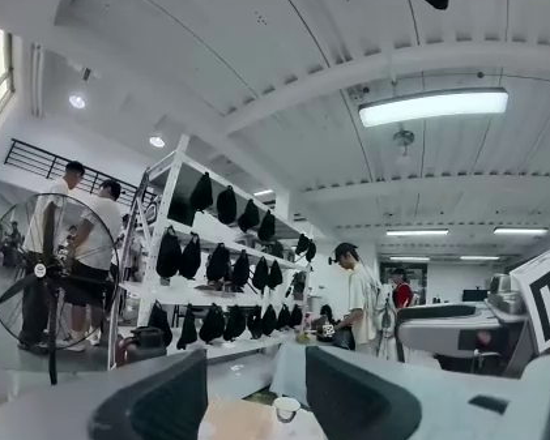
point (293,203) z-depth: 3.31 m
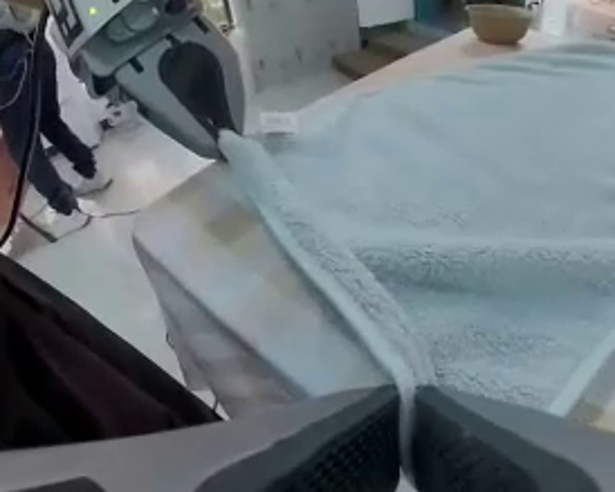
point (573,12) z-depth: 2.31 m
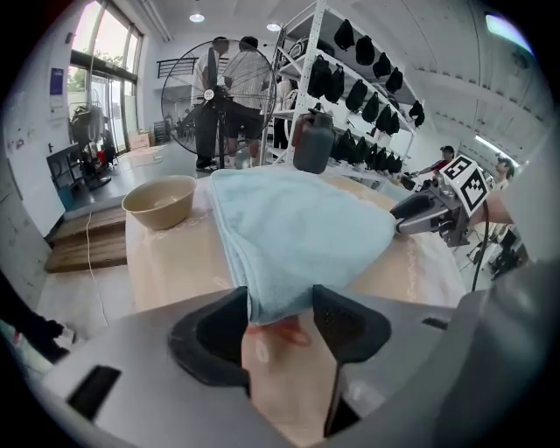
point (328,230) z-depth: 0.18 m
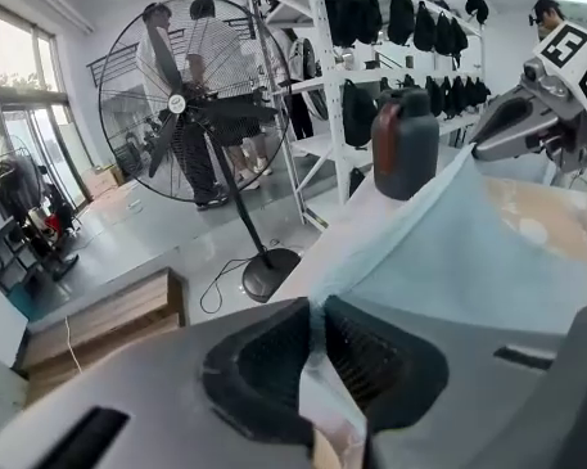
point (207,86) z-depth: 0.57 m
